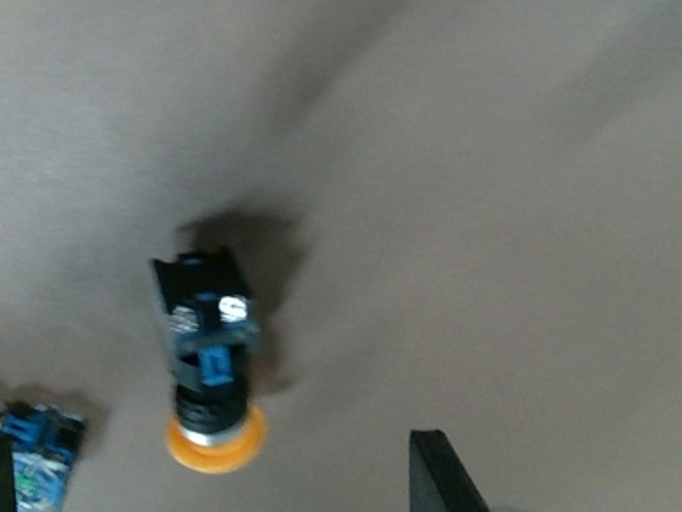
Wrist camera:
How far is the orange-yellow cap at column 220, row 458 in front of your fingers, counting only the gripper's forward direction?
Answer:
Around 8.2 cm forward.
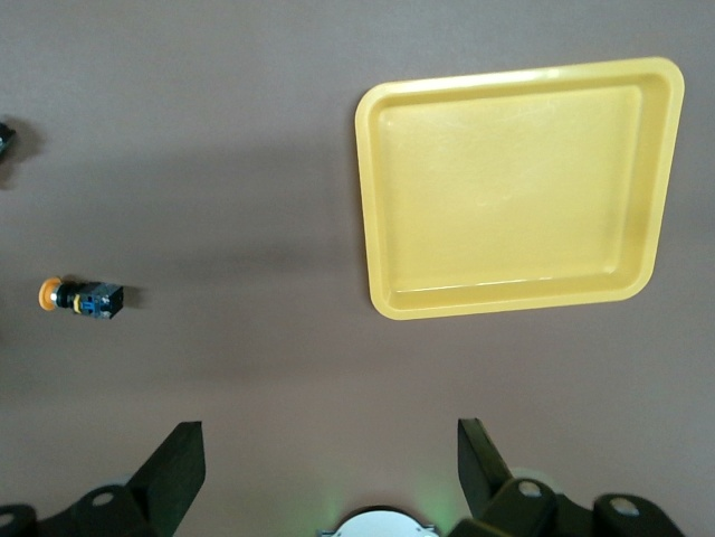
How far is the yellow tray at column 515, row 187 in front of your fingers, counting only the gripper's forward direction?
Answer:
Around 33.9 cm forward.
